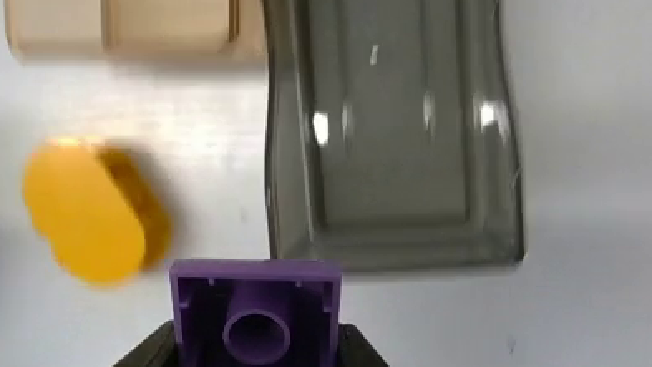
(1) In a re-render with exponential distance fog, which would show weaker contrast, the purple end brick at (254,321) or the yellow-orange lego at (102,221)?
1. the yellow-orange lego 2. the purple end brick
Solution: 1.
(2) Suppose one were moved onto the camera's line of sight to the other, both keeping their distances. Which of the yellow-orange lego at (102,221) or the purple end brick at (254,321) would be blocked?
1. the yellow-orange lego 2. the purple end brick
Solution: 1.
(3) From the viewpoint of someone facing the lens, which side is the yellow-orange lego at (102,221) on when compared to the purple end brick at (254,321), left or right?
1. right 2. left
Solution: 1.
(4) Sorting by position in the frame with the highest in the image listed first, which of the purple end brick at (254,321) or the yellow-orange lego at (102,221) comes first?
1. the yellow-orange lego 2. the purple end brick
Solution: 1.
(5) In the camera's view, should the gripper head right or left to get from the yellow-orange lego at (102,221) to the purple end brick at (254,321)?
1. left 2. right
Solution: 2.
